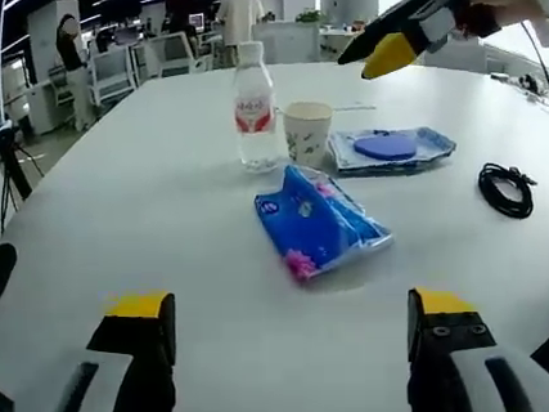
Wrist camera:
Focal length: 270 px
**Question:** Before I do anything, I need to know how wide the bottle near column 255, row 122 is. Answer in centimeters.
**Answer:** 4.9 cm.

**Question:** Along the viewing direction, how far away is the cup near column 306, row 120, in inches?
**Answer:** 13.2 in.

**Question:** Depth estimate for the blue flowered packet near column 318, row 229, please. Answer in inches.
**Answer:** 10.4 in.

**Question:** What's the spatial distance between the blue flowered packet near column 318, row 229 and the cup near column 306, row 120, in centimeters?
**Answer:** 14.2 cm.

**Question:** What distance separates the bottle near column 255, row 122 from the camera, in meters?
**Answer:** 0.338 m.

